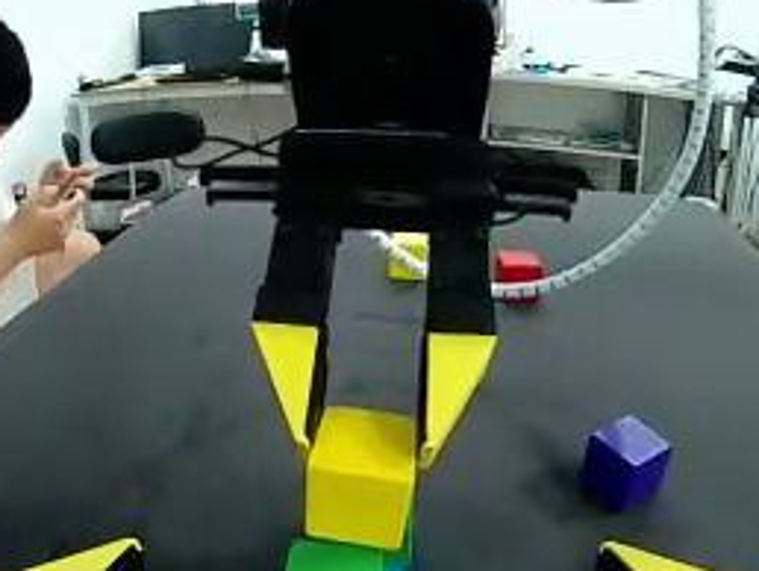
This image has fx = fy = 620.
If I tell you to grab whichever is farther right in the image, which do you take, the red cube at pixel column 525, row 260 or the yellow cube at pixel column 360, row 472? the red cube
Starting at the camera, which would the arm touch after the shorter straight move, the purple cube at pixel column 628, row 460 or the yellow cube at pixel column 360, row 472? the yellow cube
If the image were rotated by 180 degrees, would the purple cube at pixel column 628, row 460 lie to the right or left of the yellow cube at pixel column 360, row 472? left
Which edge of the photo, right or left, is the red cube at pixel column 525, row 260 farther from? left
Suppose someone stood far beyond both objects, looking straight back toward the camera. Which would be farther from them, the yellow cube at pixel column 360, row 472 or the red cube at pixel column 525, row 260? the yellow cube
